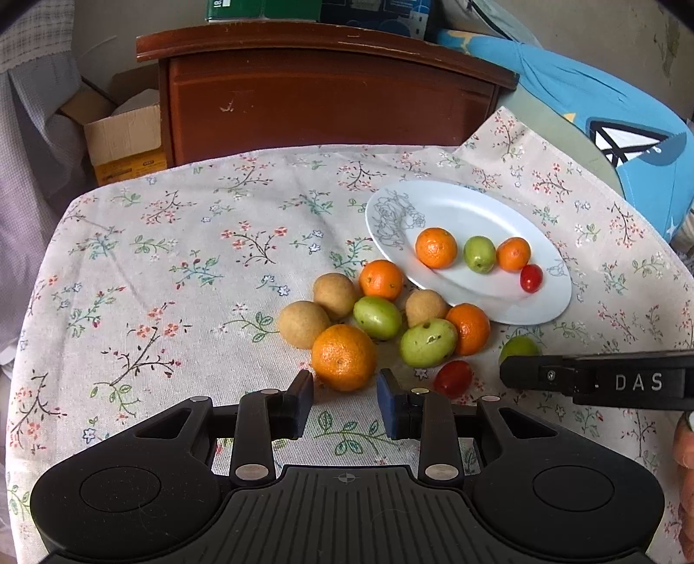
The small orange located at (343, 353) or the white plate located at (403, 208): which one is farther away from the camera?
the white plate
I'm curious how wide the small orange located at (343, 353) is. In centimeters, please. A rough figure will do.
about 3 centimeters
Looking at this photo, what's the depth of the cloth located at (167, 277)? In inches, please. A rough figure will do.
about 8 inches
